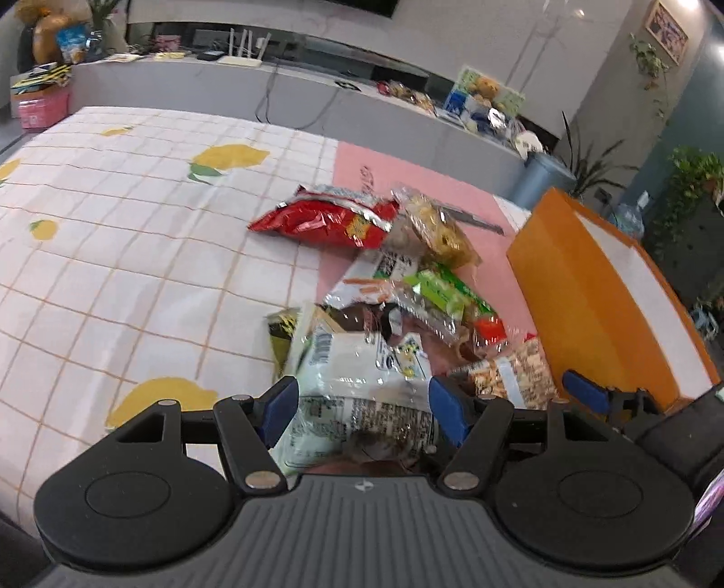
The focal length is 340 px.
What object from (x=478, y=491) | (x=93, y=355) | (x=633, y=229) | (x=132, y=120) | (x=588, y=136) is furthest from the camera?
(x=633, y=229)

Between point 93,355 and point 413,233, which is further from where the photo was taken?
point 413,233

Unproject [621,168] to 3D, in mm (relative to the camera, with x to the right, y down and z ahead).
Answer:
(1774, -943, 1701)

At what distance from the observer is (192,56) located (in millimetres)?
1178

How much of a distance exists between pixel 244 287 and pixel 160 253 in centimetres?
8.6

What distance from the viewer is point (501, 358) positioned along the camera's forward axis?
0.733 feet

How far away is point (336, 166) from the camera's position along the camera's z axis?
454 millimetres

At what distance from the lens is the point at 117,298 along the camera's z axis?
206mm

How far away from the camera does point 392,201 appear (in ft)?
1.047

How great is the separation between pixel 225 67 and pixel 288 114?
1.296ft

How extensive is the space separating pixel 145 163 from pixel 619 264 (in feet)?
2.308

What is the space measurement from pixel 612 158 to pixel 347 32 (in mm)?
1846

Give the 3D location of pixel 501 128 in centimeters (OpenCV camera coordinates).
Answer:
(71.7, -92.7, 150.5)

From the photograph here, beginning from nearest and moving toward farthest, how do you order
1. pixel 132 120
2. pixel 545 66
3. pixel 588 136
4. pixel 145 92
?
pixel 132 120, pixel 145 92, pixel 545 66, pixel 588 136

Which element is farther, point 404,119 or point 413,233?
point 404,119

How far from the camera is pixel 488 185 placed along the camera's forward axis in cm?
162.3

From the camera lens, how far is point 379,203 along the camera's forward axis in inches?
12.24

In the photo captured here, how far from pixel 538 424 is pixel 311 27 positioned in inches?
71.97

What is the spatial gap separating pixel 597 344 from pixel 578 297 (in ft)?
0.181

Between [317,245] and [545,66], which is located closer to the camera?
[317,245]

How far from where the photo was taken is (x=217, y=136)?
0.422 metres

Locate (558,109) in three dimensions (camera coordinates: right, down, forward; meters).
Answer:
(1.130, -1.140, 1.495)

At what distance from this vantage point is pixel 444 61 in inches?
53.96
